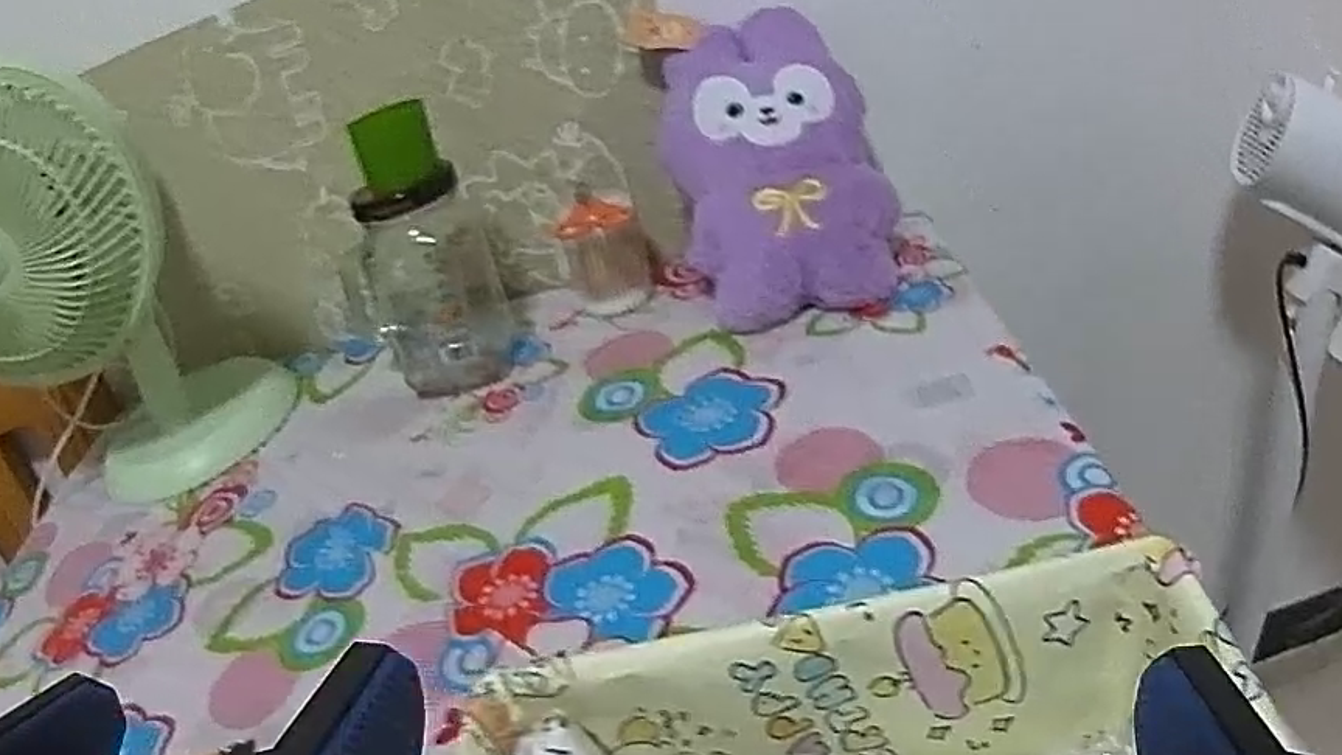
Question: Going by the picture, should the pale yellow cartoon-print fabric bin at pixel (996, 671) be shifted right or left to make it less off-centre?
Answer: Left

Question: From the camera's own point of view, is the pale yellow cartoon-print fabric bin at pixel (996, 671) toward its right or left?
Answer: Right

